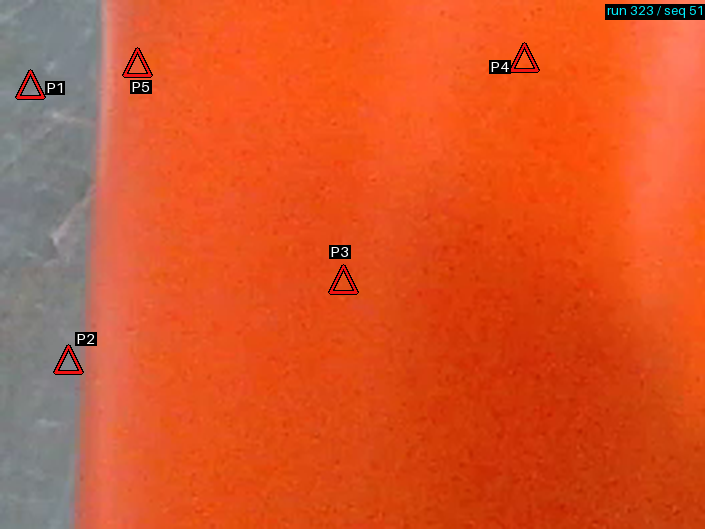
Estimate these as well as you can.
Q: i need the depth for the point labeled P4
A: That's 49mm.
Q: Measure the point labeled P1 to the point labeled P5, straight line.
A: They're about 411mm apart.
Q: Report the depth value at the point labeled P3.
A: It's 52mm away.
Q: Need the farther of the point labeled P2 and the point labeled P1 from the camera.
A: Looks like the point labeled P1.
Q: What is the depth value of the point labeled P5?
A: The camera is 61mm from the point labeled P5.
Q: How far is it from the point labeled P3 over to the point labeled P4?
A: Around 14mm, point to point.
